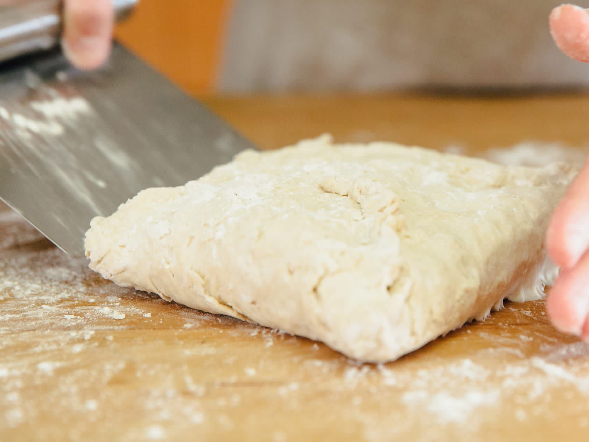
<question>How long is the block of dough at (341, 240)?</question>
<answer>Approximately 18.5cm</answer>
<question>What is the depth value of the block of dough at (341, 240)?</question>
<answer>Approximately 45.3cm</answer>
